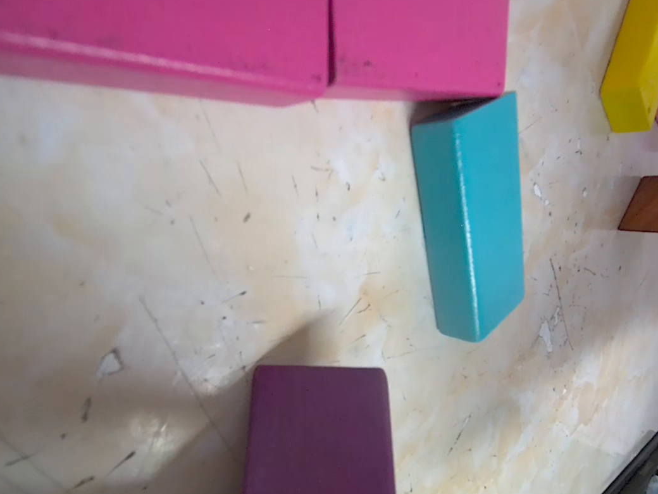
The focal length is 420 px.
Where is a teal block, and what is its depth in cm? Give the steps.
Position in the image: (464, 144)
Edges: (463, 105), (475, 341)
Size in pixels = √((475 − 463)² + (341 − 105)²) = 236 px
Actual size ≈ 6.1 cm
Depth = focal length × actual size ÷ size in pixels = 420 × 6.1 ÷ 236 = 10.9 cm
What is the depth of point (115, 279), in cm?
7.2
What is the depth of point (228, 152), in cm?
8.1
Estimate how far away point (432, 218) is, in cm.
11.8
